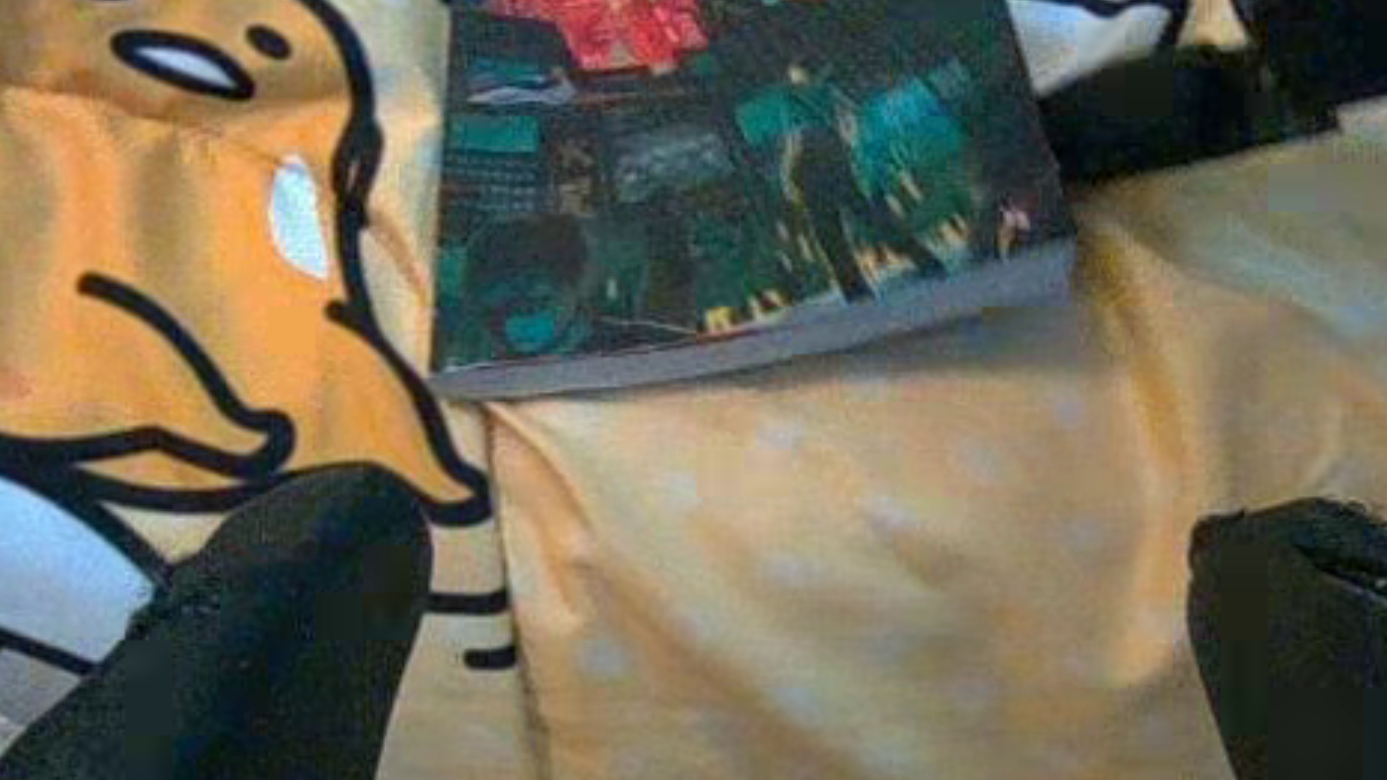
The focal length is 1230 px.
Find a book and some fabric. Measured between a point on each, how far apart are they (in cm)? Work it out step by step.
Book: at (745, 138), depth ≈ 28.3 cm
Fabric: at (805, 718), depth ≈ 28.3 cm
Offset across the image ≈ 13.5 cm
Depth offset = 28.3 − 28.3 = 0.0 cm
Straight-line distance = √(offset across the image² + depth offset²) = √(13.5² + 0.0²) = 13.5 cm
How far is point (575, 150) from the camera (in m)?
0.292
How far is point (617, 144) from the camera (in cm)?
29.1
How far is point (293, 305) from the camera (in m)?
0.279
